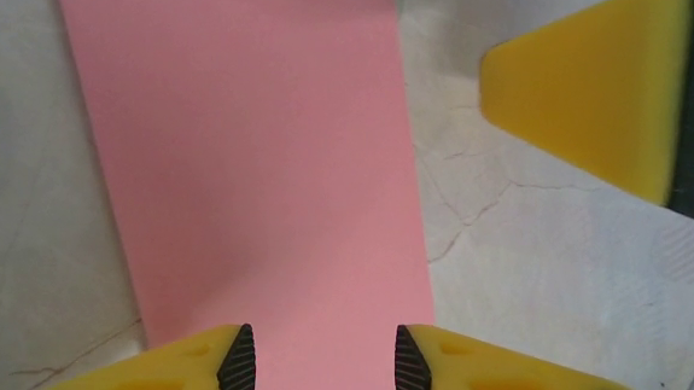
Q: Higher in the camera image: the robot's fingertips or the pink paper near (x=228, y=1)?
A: The pink paper near (x=228, y=1) is higher in the camera image.
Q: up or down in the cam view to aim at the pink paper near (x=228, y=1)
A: Go up.
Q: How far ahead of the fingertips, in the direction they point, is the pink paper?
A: The pink paper: 0.047 m.
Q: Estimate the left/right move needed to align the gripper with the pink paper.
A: Maybe 0.022 m to the left.
